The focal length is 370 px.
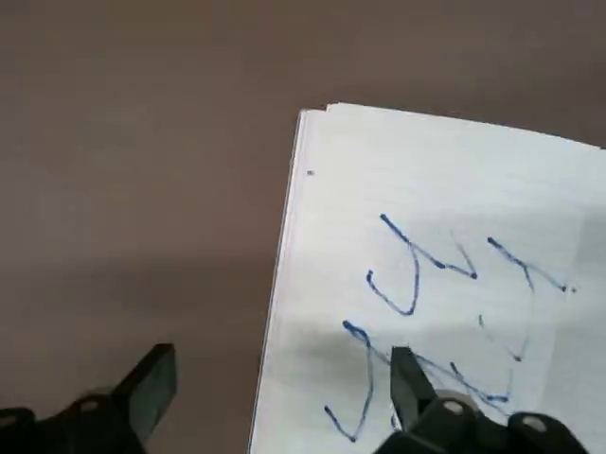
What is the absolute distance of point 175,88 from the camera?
208 millimetres

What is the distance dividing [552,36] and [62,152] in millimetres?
277

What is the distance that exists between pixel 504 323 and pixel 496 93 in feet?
0.39

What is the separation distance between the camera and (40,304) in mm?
225

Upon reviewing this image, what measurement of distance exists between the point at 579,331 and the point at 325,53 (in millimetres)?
195

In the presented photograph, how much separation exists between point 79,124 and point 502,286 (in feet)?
0.83

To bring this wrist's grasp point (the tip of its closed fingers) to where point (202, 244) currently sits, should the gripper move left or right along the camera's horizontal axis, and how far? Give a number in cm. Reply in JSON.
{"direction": "left", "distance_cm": 5.1}

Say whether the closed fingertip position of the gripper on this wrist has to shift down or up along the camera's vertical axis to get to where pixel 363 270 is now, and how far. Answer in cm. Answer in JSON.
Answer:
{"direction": "up", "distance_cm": 3.0}

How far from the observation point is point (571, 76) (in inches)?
7.23

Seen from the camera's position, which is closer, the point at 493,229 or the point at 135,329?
the point at 493,229

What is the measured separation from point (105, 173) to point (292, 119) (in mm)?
115

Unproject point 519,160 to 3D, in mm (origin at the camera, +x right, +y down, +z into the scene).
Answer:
(107, -36, 183)

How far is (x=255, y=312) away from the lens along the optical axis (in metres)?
0.21

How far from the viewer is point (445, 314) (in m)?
0.19

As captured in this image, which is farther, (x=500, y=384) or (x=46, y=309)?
(x=46, y=309)

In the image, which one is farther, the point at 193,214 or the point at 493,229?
the point at 193,214

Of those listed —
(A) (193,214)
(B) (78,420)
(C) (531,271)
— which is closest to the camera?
(B) (78,420)

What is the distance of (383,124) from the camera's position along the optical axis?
19.1cm

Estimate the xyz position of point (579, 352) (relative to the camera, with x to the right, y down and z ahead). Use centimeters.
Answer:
(13.9, 6.1, 18.4)

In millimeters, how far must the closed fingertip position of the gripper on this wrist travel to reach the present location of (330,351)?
52

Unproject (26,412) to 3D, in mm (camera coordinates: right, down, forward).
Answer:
(-71, 46, 94)

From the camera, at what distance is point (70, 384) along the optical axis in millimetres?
226

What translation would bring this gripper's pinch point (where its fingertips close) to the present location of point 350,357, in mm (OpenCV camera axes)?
(33, 18, 43)

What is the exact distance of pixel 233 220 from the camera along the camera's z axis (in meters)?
0.21

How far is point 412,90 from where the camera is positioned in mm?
193

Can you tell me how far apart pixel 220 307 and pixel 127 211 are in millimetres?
79

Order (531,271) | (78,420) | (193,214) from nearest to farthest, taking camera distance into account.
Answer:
(78,420)
(531,271)
(193,214)
